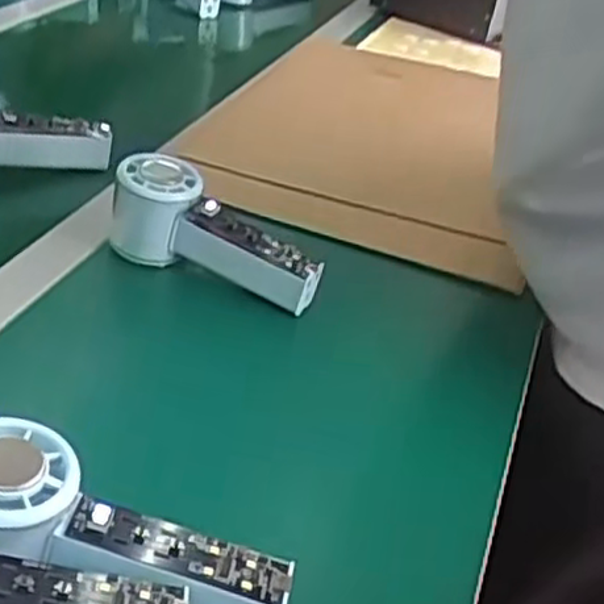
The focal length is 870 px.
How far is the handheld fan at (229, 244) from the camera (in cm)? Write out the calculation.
Endpoints: (113, 195), (324, 266)
Actual span ≈ 15.1 cm
Span in the image = sqrt((324 - 113)^2 + (266 - 195)^2) = 223 px
Depth = focal length * actual span / span in the image = 870 * 15.1 / 223 = 58.9 cm
